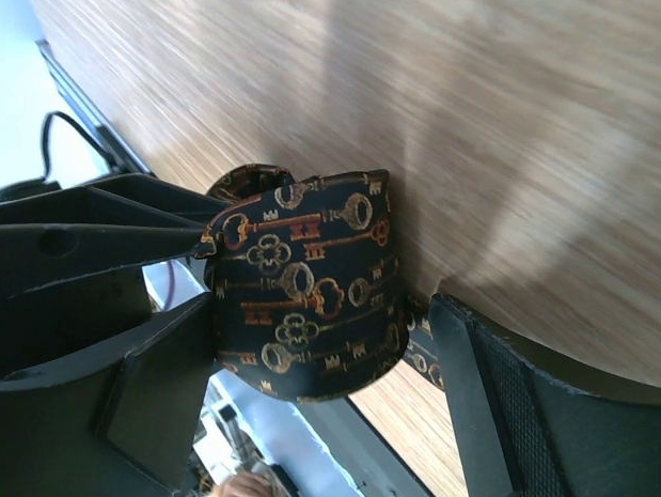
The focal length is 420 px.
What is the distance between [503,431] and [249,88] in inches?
6.44

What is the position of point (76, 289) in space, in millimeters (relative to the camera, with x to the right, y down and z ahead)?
(-92, 15, 151)

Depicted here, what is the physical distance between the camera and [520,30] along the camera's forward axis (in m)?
0.086

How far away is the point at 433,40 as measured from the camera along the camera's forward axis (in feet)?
0.338

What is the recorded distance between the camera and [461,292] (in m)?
0.139

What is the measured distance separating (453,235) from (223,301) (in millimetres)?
74

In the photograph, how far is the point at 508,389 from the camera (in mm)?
88

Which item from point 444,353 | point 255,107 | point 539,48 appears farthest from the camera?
point 255,107

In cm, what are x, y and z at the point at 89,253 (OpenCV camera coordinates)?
(-7.1, 0.2, 12.3)

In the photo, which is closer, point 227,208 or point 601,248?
point 601,248

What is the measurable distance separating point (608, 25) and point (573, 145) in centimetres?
2.3

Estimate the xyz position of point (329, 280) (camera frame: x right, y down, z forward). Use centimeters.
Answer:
(0.0, 0.9, 12.4)

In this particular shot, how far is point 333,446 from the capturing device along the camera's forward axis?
1.139 ft

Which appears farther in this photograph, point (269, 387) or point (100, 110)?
point (100, 110)

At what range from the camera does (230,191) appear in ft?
0.586

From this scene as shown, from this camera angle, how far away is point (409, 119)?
12.1 centimetres

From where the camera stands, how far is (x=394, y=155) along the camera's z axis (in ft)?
0.439

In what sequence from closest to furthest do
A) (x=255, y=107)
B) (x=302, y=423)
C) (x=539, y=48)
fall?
(x=539, y=48), (x=255, y=107), (x=302, y=423)

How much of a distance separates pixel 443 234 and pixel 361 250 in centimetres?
2.8

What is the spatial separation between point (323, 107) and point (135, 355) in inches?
4.12

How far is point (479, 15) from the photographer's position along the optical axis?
0.299ft

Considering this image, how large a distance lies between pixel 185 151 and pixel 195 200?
0.481ft

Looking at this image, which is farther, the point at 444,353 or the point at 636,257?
the point at 444,353
